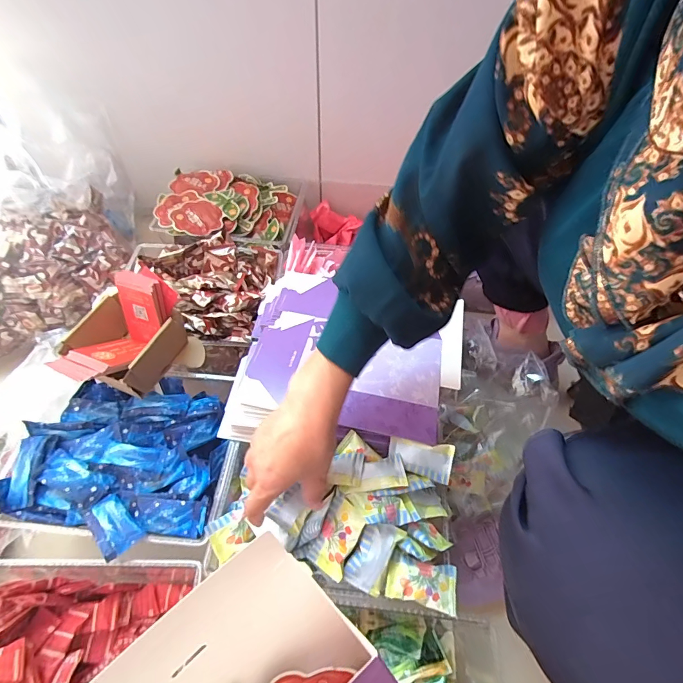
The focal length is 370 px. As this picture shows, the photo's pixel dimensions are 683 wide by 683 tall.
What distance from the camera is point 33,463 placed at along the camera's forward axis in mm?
413

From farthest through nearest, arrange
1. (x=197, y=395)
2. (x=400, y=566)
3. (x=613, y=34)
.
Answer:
(x=197, y=395)
(x=400, y=566)
(x=613, y=34)

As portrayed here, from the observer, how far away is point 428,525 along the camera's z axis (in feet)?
1.303

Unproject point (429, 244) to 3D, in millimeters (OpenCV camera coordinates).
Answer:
(73, -81, 308)

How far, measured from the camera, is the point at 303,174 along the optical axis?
4.725 feet

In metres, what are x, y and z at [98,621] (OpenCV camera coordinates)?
(-0.263, 0.302, 0.401)

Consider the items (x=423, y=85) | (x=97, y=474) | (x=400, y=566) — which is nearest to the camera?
(x=400, y=566)

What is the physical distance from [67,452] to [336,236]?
591 millimetres

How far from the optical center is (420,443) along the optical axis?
408mm

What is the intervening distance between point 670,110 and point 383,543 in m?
0.369

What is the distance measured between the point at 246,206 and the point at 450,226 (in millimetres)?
525

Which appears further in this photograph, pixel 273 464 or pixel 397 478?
pixel 397 478

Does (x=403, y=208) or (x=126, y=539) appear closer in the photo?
(x=403, y=208)

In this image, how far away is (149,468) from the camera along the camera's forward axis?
0.431 metres

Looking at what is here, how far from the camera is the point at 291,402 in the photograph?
0.327 metres

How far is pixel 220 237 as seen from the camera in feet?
2.007

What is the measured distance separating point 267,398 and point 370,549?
0.627ft

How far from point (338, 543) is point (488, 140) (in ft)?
1.182

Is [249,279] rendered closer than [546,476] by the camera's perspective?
No

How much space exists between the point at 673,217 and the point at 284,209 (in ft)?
2.310

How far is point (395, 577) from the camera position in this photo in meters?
0.365

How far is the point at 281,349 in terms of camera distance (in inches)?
18.89

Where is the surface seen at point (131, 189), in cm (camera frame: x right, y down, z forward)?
(-48.3, -35.0, 85.5)
